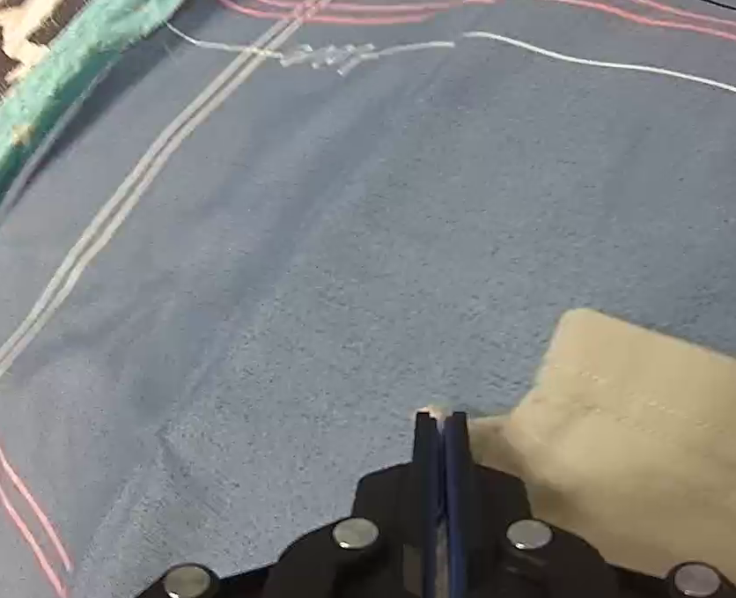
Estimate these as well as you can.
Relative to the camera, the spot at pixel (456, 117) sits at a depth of 191 mm.
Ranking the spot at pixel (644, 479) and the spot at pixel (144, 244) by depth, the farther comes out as the spot at pixel (144, 244).
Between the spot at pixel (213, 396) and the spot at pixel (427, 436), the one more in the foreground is the spot at pixel (427, 436).
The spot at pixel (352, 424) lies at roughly 148 mm from the camera.
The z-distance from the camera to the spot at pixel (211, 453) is 163 mm.
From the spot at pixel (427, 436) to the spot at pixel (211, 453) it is 85 mm.
